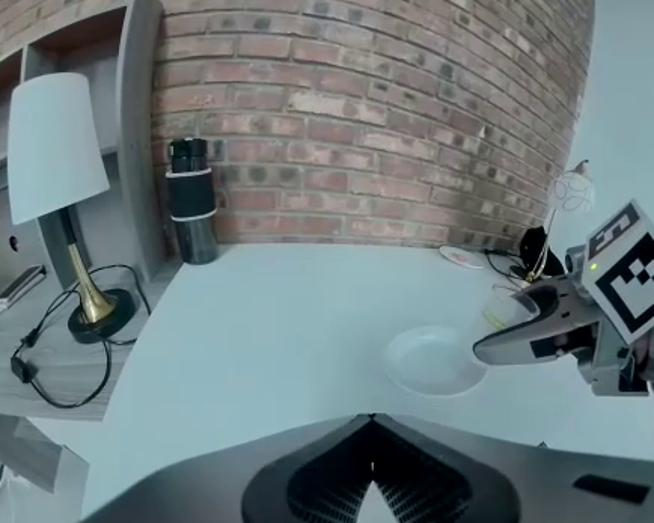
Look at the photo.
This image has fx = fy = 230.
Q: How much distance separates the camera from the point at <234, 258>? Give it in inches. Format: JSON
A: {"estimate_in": 20.3}
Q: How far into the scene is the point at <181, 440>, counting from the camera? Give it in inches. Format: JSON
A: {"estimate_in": 6.3}
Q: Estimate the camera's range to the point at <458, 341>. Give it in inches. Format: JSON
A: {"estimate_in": 11.8}
